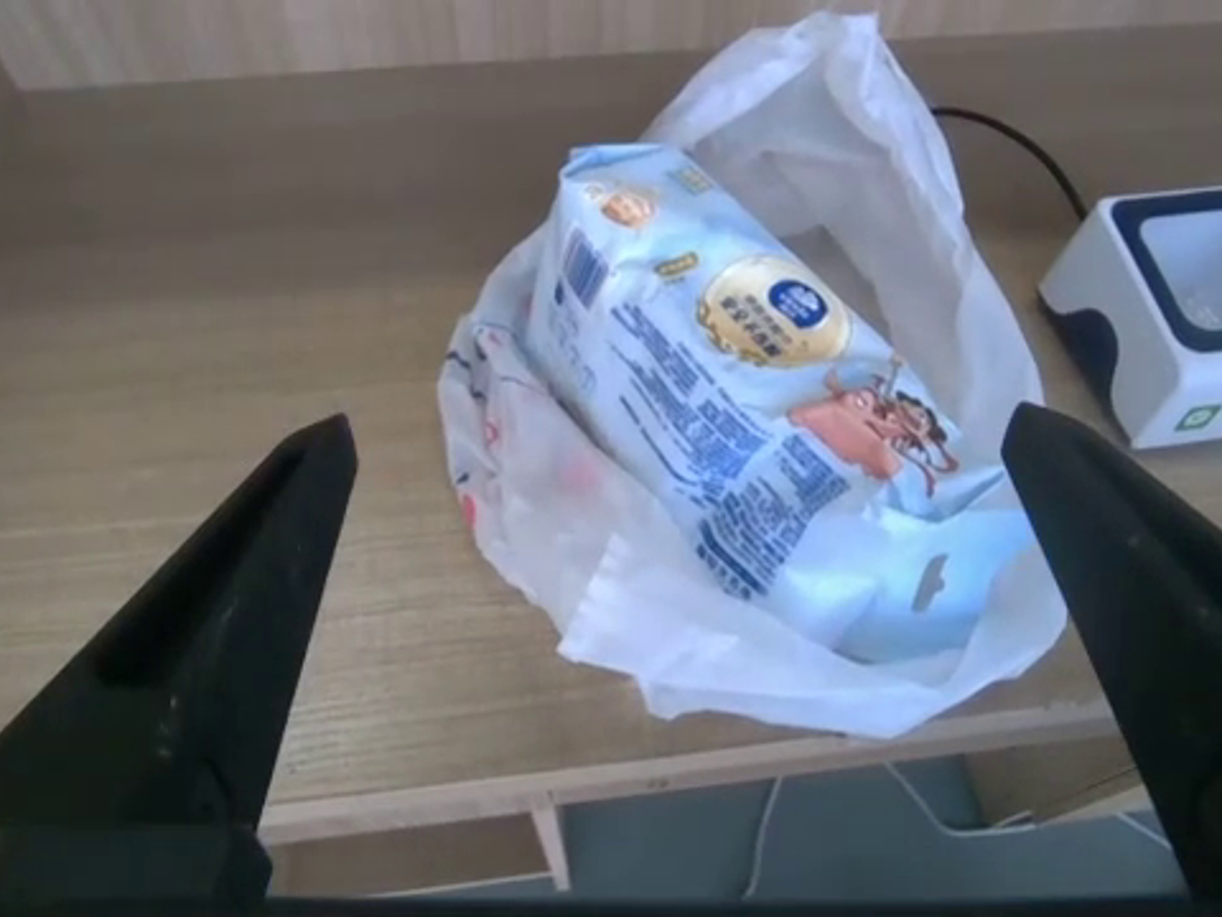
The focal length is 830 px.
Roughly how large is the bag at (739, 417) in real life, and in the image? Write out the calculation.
Physical span ≈ 24.6 cm
Edge pixels: (630, 148), (869, 735)
Span in pixels = √((869 - 630)² + (735 - 148)²) = 634 px
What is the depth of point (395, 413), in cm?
39.4
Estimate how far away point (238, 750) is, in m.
0.089
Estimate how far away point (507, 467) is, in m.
0.331
